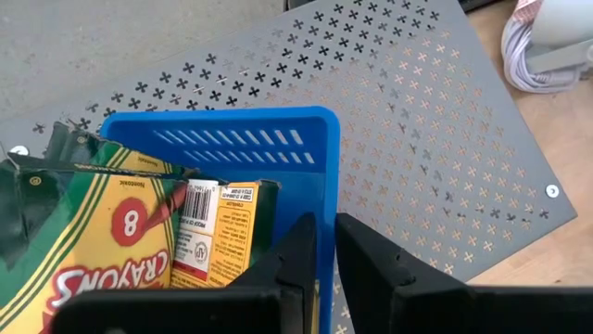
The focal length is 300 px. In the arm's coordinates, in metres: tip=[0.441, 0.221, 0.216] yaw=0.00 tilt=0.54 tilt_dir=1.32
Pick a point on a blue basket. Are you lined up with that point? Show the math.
Blue basket: at (264, 152)
Where the gripper would land: (296, 223)
Offset right in the image ≈ -0.022 m
Offset up in the image ≈ 0.033 m
Image right, in the arm's axes = (cos(yaw), sin(yaw)) = (cos(0.00), sin(0.00)) = (1.000, 0.000)
Image up, in the arm's axes = (-sin(yaw), cos(yaw)) = (0.000, 1.000)
Move = offset right · image right + offset up · image up = -0.022 · (1.000, 0.000) + 0.033 · (0.000, 1.000) = (-0.022, 0.033) m
New position = tip + move = (0.441, 0.221) + (-0.022, 0.033) = (0.419, 0.254) m
Length of the move = √((-0.022)² + 0.033²) = 0.040 m
Lined up (within 0.02 m)? 0.040 ≥ 0.02, so no
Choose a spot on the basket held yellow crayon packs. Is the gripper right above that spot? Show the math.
Basket held yellow crayon packs: at (121, 236)
Where the gripper would land: (296, 223)
Offset right in the image ≈ -0.070 m
Offset up in the image ≈ -0.004 m
Image right, in the arm's axes = (cos(yaw), sin(yaw)) = (cos(0.00), sin(0.00)) = (1.000, 0.000)
Image up, in the arm's axes = (-sin(yaw), cos(yaw)) = (0.000, 1.000)
Move = offset right · image right + offset up · image up = -0.070 · (1.000, 0.000) + (-0.004) · (0.000, 1.000) = (-0.070, -0.004) m
New position = tip + move = (0.441, 0.221) + (-0.070, -0.004) = (0.371, 0.217) m
Length of the move = √((-0.070)² + (-0.004)²) = 0.070 m
Lined up (within 0.02 m)? 0.070 ≥ 0.02, so no
